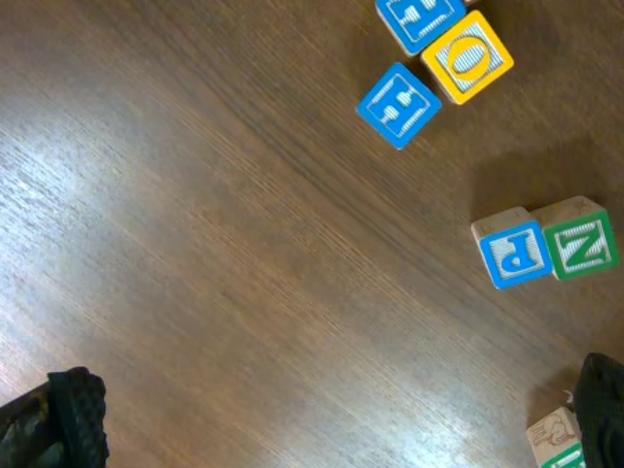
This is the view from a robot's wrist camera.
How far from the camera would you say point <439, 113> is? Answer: Looks like 23.9 centimetres.
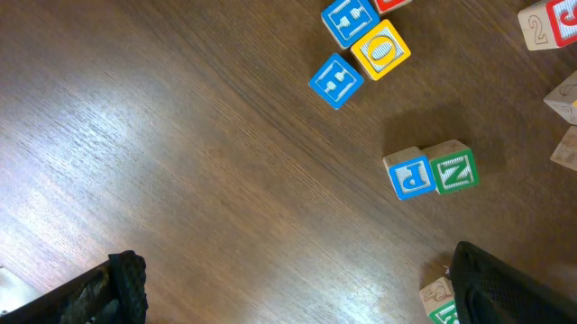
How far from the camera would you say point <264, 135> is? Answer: Looks like 26.9 centimetres.
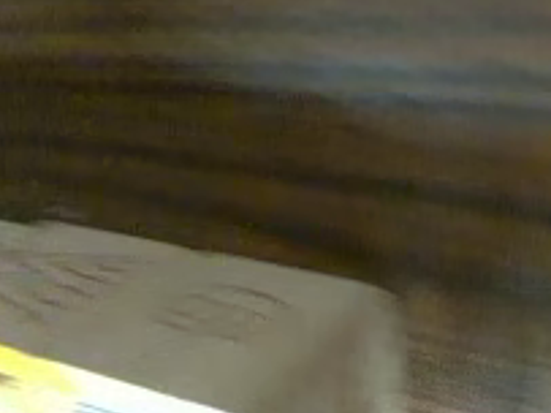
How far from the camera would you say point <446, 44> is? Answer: Looks like 9.3 centimetres.
